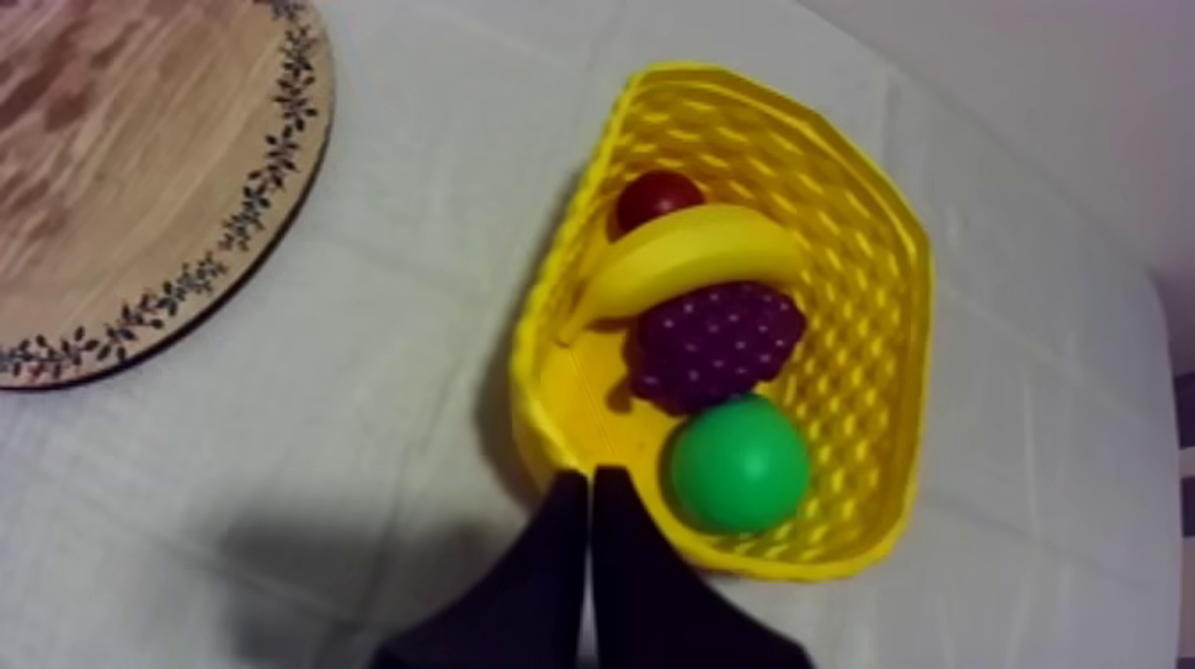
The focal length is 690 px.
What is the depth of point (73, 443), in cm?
23.9
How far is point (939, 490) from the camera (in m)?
0.397
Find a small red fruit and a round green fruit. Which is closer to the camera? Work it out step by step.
Small red fruit: pixel (655, 198), depth ~ 34.3 cm
Round green fruit: pixel (738, 465), depth ~ 30.0 cm
Compare the depths: 30.0 < 34.3
Answer: round green fruit
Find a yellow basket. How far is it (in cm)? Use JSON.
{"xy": [891, 356], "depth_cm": 31.8}
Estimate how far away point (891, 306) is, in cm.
33.1
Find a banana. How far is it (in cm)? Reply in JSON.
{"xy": [685, 260], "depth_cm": 31.5}
